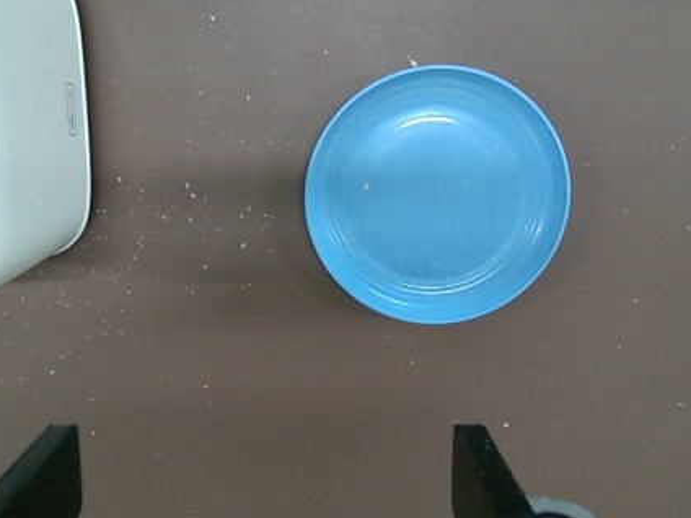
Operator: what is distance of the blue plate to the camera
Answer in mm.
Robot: 491
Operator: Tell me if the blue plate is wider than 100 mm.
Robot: yes
